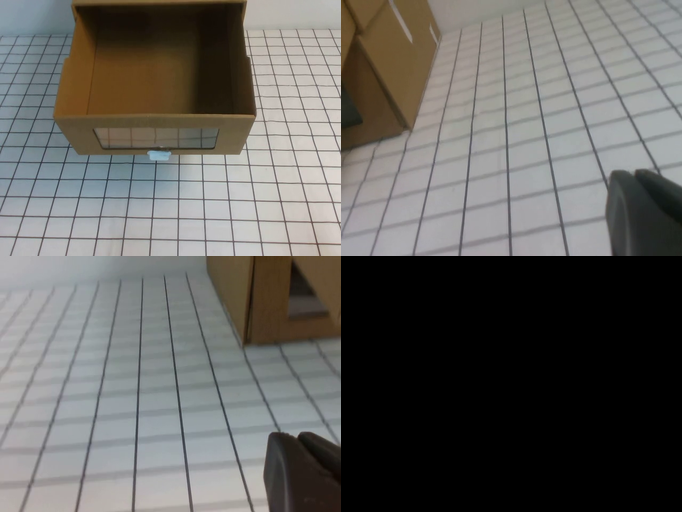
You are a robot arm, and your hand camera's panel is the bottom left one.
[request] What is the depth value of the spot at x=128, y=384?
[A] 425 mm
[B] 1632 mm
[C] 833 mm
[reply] [A]
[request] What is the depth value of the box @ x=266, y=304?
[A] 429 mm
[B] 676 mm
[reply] [A]
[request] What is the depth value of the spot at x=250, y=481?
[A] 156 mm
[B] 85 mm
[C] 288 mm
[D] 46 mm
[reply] [C]
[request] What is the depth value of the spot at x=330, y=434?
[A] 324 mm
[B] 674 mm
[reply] [A]
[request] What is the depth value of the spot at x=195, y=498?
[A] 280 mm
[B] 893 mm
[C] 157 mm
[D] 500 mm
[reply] [A]
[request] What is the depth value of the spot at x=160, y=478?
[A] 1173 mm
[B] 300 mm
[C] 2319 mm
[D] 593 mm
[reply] [B]
